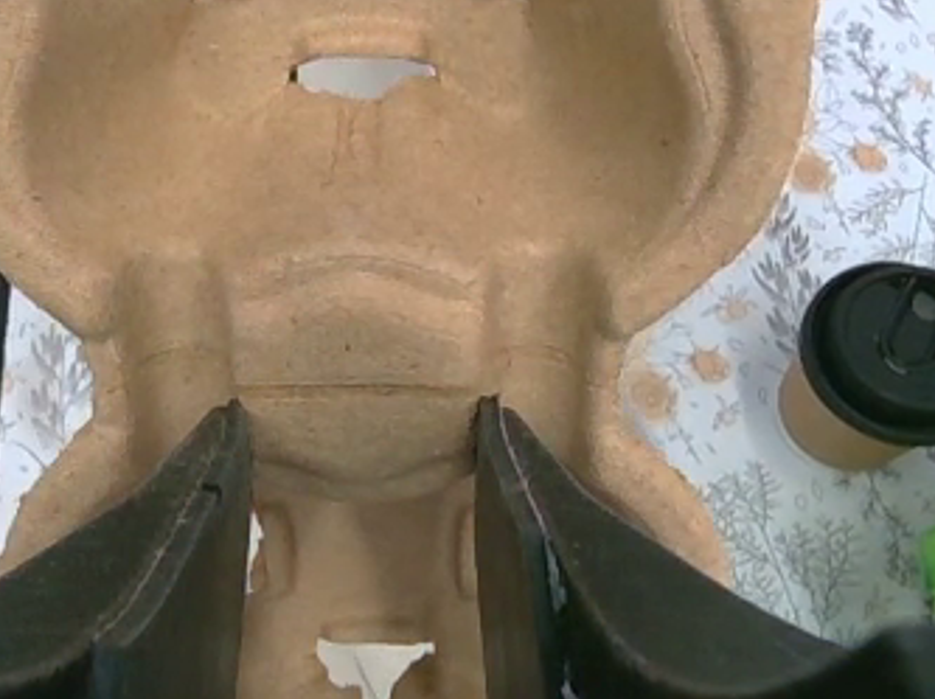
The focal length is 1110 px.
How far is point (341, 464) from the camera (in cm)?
14.8
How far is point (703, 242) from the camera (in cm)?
13.2
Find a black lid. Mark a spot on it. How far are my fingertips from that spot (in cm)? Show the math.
Where the fingertips would meet: at (367, 432), depth ≈ 14.9 cm
Black lid: at (902, 355), depth ≈ 48.6 cm
Forward = object depth - fingertip depth = 48.6 - 14.9 = 33.7 cm
Right of the fingertips ≈ 23.4 cm
Down from the fingertips ≈ 1.0 cm
Total distance = √(forward² + right² + down²) = √(33.7² + 23.4² + 1.0²) = 41.0 cm
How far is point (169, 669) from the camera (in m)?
0.087
